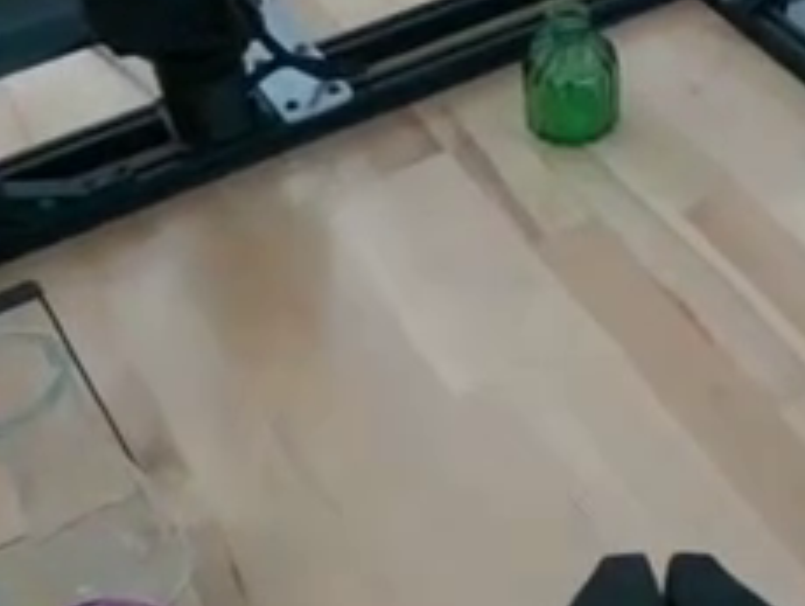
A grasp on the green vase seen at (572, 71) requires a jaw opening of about 6.1 centimetres.
